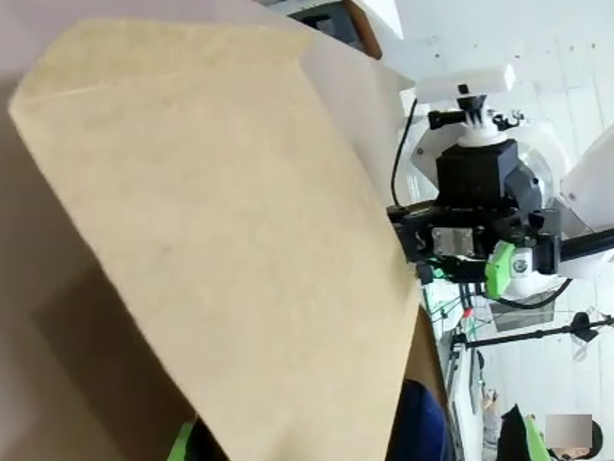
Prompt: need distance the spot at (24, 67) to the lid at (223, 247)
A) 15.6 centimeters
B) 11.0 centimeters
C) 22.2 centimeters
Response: B)

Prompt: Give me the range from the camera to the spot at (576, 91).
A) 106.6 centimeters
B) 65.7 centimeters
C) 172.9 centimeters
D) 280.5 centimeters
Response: D)

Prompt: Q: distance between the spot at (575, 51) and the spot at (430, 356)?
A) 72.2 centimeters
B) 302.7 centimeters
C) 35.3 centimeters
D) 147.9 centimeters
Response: B)

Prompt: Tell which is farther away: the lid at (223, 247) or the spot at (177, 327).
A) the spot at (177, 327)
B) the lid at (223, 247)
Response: B)

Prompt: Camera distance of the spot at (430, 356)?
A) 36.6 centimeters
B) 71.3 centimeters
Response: A)

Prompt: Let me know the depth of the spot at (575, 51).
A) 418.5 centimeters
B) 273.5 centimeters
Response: B)

